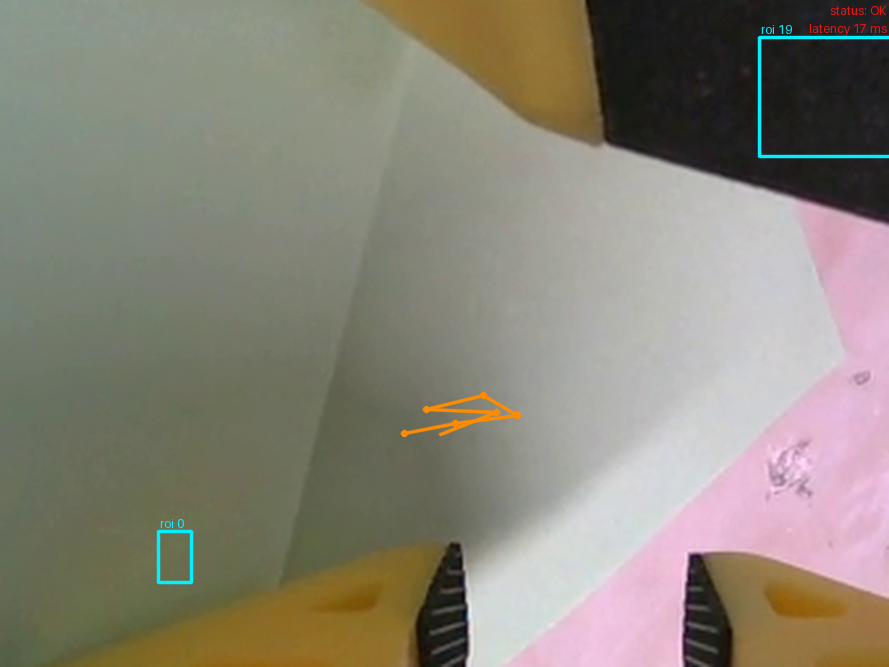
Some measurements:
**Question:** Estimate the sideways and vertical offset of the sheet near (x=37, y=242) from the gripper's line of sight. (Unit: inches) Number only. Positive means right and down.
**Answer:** [-1.6, -1.4]

